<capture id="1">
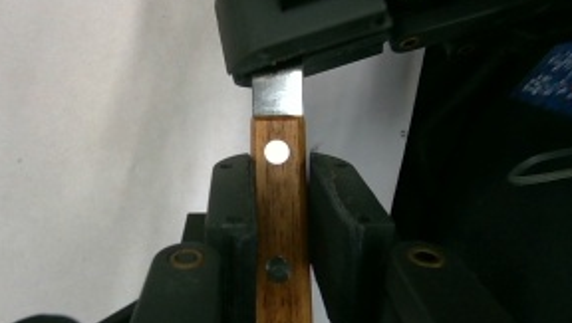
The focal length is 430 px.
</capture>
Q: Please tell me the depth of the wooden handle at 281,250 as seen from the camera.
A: 8.8 centimetres
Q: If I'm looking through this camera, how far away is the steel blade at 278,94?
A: 9.1 centimetres
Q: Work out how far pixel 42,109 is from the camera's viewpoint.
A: 15.2 centimetres
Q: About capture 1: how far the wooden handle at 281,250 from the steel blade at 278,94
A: 3.3 centimetres
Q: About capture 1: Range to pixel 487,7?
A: 10.6 centimetres
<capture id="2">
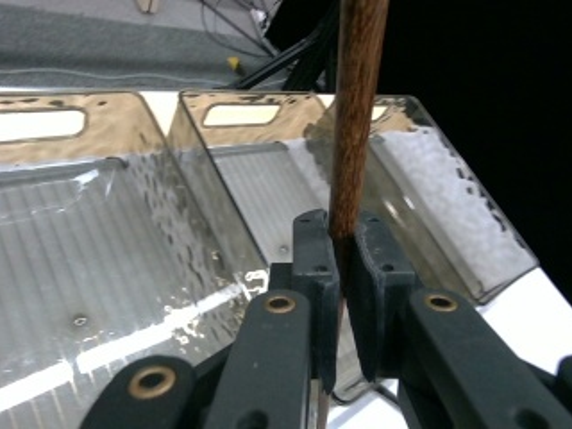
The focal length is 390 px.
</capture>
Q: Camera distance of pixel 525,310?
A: 49.3 centimetres
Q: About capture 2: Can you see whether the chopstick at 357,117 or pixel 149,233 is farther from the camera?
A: pixel 149,233
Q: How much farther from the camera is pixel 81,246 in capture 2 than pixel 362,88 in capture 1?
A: 10.5 centimetres
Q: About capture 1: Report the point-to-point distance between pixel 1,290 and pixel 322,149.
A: 13.0 centimetres
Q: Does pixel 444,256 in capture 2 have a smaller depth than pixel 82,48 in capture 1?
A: no
